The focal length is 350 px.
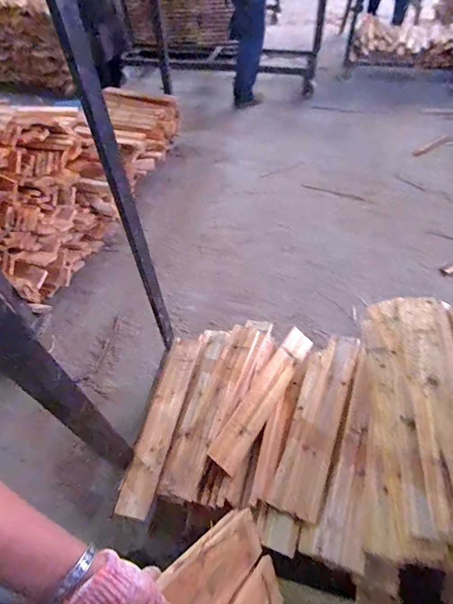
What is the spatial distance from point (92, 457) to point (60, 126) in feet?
4.032

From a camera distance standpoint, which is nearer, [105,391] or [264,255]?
[105,391]

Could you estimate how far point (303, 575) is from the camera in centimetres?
87.7

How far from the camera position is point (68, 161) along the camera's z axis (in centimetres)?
152.9

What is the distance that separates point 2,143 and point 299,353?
122.9cm

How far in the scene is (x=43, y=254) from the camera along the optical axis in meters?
1.401

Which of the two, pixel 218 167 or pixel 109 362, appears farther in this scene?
pixel 218 167

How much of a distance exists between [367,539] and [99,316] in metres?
1.995

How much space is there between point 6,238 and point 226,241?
123.9cm

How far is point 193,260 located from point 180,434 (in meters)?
1.394

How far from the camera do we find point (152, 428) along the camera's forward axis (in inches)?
40.42

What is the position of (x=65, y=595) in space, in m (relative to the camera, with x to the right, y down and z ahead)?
(-0.159, 0.291, 0.350)

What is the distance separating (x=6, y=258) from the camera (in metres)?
1.300

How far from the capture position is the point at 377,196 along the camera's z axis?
2.361 m

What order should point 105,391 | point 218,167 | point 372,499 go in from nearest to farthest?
point 372,499, point 105,391, point 218,167

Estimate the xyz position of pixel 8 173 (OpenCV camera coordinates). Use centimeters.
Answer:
(-73.4, -43.1, 118.9)

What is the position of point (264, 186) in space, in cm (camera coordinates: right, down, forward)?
(25.9, -79.7, 243.1)

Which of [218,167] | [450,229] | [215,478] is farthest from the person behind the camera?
[218,167]

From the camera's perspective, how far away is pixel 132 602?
37.4 cm

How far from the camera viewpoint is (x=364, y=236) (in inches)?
88.68

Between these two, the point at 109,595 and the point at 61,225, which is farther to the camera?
the point at 61,225

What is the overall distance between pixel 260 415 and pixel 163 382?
32.9 cm

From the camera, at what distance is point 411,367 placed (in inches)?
31.63
